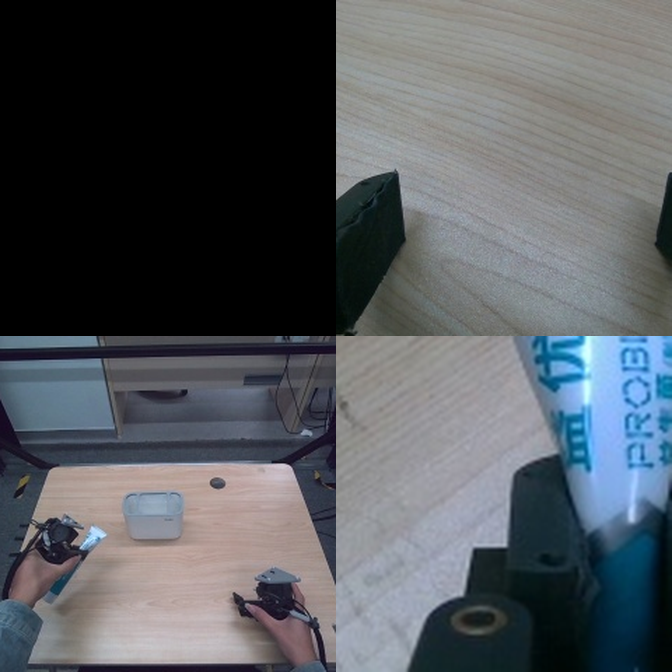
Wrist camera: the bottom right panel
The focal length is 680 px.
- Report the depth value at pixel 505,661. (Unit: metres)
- 0.066 metres
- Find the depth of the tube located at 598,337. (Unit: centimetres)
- 8.2 centimetres
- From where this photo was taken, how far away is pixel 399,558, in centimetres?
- 19.1 centimetres
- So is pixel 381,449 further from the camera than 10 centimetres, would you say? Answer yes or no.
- Yes
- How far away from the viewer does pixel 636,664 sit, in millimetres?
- 89 millimetres
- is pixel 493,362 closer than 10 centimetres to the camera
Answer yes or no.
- No
